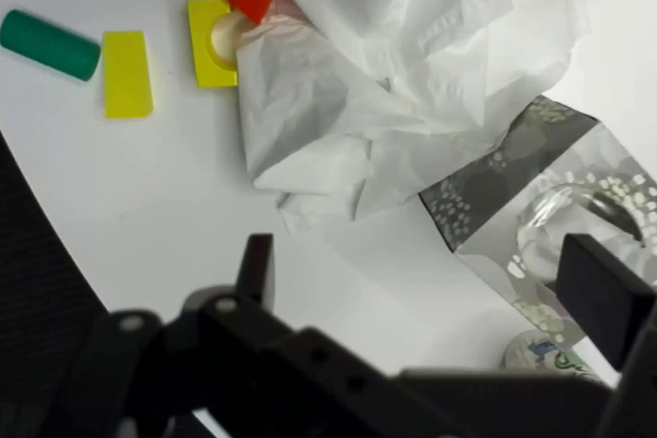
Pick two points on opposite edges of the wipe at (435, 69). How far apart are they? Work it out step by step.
True size ≈ 24.5 cm
Opposite edges: (240, 97), (570, 51)
Size in the image = √((570 − 240)² + (97 − 51)²) = 333 px
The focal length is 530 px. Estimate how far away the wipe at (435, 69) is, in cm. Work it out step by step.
Depth = focal length × true size / size in the image = 530 × 24.5 / 333 = 39.0 cm
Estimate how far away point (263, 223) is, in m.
0.45
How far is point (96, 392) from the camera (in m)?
0.09
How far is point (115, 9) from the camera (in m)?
0.38
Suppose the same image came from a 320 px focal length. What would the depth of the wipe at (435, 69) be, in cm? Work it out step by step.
Depth = focal length × true size / size in the image = 320 × 24.5 / 333 = 23.5 cm
